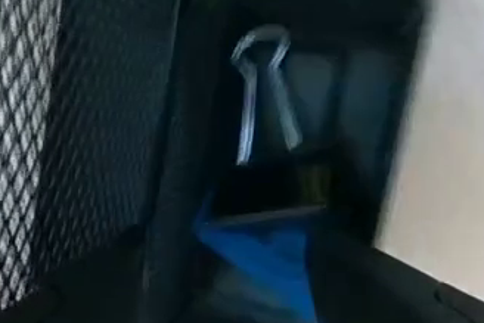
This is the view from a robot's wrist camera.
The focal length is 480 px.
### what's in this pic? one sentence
A blurry close-up of a dark compartment next to black mesh, holding what looks like a binder clip with silver wire handles and something blue.

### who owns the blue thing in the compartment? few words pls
Can't tell from the photo

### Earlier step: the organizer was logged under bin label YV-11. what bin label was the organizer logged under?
The organizer was logged under bin label YV-11.

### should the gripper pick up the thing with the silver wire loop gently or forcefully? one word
Gently

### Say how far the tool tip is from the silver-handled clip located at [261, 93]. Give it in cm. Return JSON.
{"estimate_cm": 4.8}

